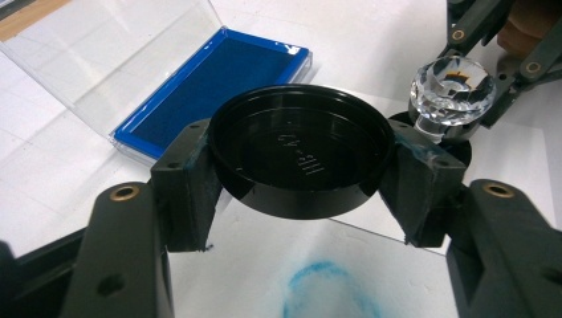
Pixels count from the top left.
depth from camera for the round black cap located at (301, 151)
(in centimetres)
10.5 centimetres

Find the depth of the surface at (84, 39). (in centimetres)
28.2 centimetres

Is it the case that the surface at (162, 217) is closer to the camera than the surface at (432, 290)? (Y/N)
Y

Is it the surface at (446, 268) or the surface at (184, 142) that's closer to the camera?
The surface at (184, 142)

